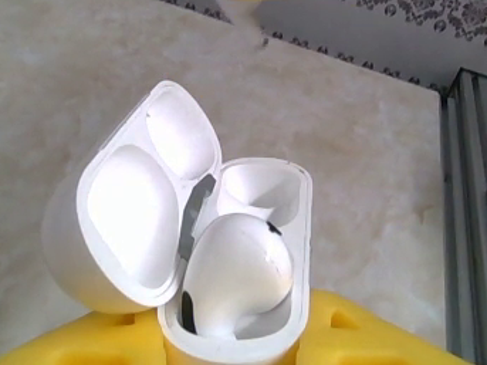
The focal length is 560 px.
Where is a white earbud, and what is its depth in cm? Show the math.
Position in the image: (239, 274)
Endpoints: (190, 263), (285, 295)
Span in pixels = sqrt((285 - 190)**2 + (295 - 263)**2) = 100 px
Actual span ~ 1.4 cm
Distance from the camera = focal length * actual span / span in pixels = 560 * 1.4 / 100 = 7.8 cm
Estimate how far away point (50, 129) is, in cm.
43.4
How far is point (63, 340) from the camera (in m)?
0.070
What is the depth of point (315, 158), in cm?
47.3
